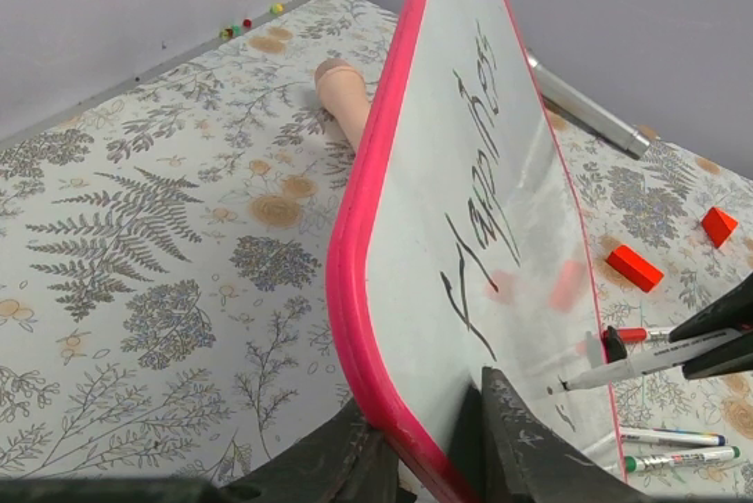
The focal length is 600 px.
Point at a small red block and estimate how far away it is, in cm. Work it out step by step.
Pixel: (624, 259)
Endpoints: (613, 252), (655, 284)
Apparent size = √((655 - 613)² + (284 - 252)²) = 53 px
Real size ≈ 4.9 cm
Depth = focal length · real size / apparent size = 600 · 4.9 / 53 = 55.5 cm
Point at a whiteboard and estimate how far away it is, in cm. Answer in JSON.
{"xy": [457, 275], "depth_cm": 16.0}
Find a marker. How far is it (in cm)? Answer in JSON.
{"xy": [694, 457], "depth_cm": 42.2}
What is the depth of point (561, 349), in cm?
27.0
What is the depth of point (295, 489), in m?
0.07
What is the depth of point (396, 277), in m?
0.12
